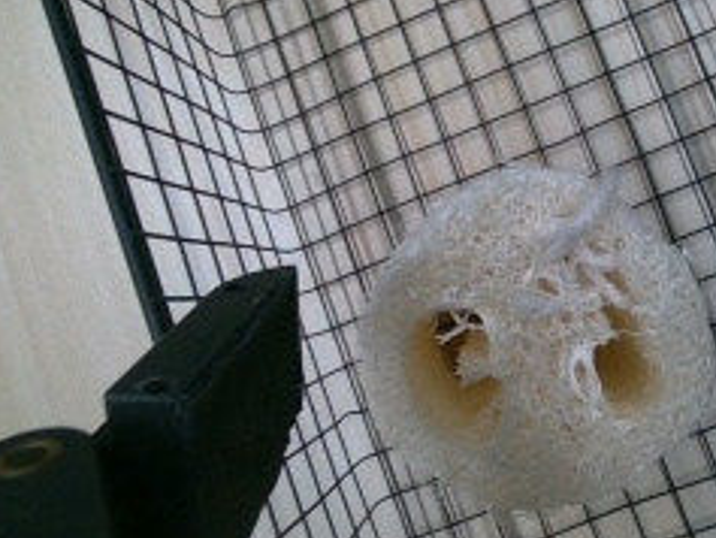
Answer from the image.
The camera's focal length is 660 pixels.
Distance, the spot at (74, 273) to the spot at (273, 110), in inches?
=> Approx. 3.3 inches
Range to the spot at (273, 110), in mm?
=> Approx. 212 millimeters
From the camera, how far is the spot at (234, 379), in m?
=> Approx. 0.077 meters
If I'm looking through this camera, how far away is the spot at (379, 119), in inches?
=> Approx. 7.9 inches
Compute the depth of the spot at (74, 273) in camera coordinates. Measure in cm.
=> Approx. 22.9 centimeters
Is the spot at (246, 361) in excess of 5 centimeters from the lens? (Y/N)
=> Y
